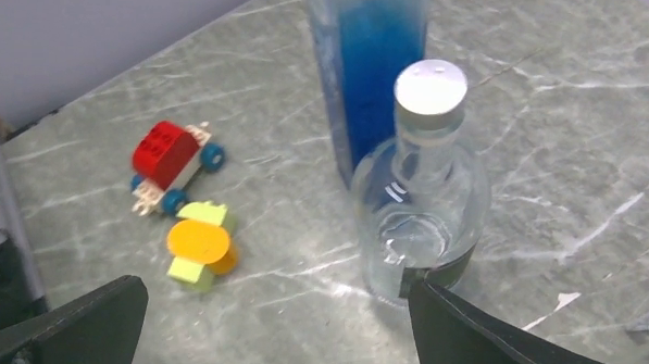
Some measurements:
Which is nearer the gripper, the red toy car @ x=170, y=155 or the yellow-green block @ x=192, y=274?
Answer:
The yellow-green block
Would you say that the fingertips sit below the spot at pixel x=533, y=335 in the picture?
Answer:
No
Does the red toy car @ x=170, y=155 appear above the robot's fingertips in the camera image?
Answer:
Yes
